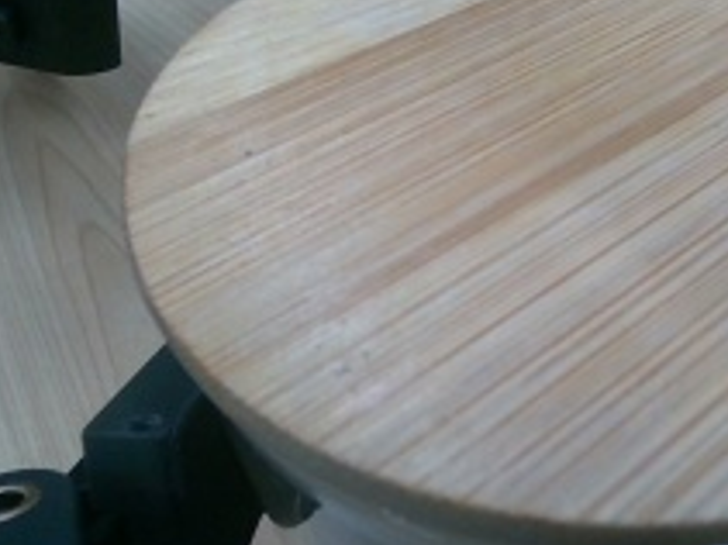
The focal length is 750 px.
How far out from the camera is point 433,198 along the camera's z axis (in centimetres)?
6.1

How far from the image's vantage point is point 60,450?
0.200 metres

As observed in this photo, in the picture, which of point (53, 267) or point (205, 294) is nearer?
point (205, 294)

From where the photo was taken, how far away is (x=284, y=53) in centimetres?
7.6

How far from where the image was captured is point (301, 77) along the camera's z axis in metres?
0.073

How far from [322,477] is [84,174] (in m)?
0.260

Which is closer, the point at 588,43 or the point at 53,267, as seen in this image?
the point at 588,43

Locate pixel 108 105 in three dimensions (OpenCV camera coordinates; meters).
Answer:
(-0.099, -0.066, 0.315)

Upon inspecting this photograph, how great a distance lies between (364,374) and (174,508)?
0.101 ft

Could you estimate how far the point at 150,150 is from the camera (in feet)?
0.224

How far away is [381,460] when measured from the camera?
1.83 inches

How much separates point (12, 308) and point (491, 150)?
0.212 metres

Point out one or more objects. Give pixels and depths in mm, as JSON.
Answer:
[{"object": "lid", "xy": [581, 219], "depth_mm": 58}]

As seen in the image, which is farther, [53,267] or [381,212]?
[53,267]

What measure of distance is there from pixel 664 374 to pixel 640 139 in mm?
24

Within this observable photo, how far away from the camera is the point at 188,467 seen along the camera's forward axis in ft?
0.237

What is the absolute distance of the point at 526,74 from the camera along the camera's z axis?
71 mm

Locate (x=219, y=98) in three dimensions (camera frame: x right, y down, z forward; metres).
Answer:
(-0.013, -0.016, 0.072)
